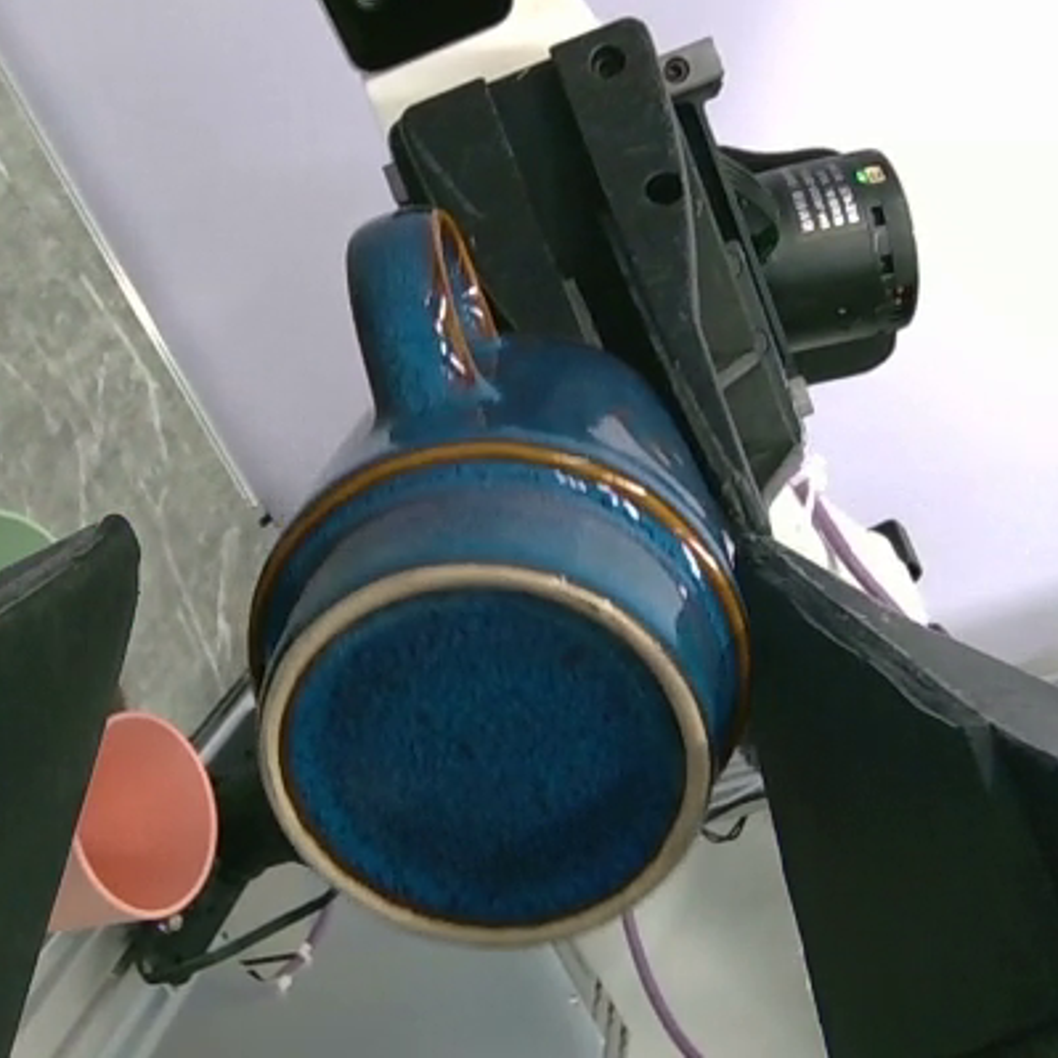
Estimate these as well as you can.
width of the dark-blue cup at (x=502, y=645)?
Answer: ~0.058 m
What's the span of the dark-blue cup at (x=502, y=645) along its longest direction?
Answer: ~0.086 m
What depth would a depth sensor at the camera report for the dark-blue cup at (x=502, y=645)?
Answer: ~0.106 m
